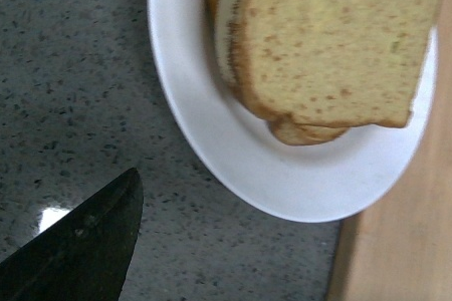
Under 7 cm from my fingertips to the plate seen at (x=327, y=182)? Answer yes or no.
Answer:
no
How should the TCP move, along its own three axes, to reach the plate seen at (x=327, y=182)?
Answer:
right: 2.2 cm, down: 7.1 cm, forward: 9.1 cm
